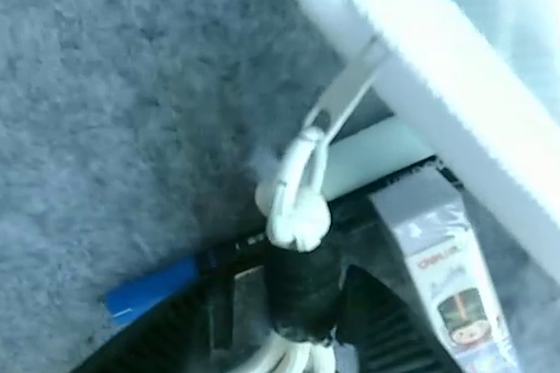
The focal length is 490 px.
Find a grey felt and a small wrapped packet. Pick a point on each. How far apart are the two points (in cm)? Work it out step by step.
Grey felt: pixel (66, 123), depth ≈ 11.5 cm
Small wrapped packet: pixel (446, 287), depth ≈ 10.8 cm
Difference across the image ≈ 9.3 cm
Depth difference = 11.5 − 10.8 = 0.7 cm
Distance = √(difference across the image² + depth difference²) = √(9.3² + 0.7²) = 9.3 cm
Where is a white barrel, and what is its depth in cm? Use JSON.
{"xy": [386, 146], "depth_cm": 11.1}
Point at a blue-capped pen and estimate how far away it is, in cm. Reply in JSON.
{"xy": [148, 290], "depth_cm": 12.4}
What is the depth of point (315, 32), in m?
0.111
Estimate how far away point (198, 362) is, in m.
0.102
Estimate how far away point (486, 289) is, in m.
0.110
